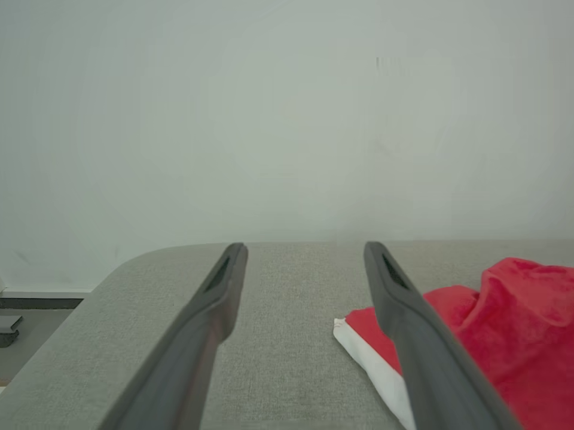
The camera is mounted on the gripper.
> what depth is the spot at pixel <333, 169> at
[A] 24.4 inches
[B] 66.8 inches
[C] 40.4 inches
A
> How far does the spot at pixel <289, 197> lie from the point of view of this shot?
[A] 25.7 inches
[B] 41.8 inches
A
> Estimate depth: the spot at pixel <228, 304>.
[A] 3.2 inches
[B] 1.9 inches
A
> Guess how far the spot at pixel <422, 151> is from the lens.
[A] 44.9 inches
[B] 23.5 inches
B
